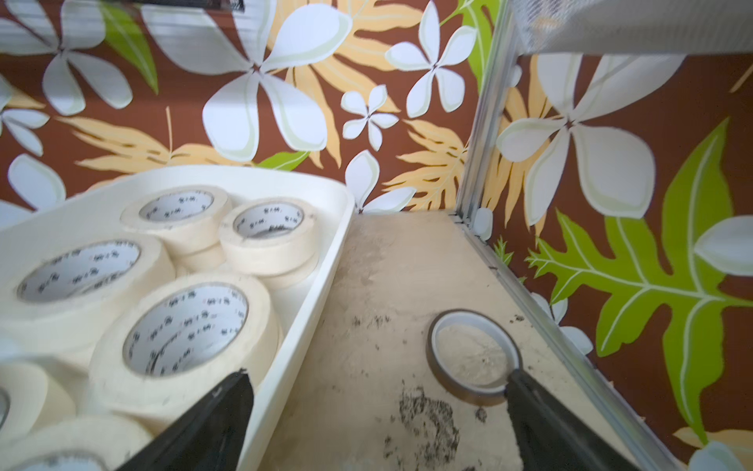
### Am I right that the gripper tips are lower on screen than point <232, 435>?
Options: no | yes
no

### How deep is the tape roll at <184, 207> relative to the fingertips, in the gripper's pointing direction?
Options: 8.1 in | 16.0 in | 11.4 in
11.4 in

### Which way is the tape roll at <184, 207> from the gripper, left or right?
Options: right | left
left

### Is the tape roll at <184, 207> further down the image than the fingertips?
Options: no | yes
no

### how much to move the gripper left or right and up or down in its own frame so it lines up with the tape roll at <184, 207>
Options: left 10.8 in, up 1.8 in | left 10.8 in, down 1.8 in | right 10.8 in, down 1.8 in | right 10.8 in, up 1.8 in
left 10.8 in, down 1.8 in

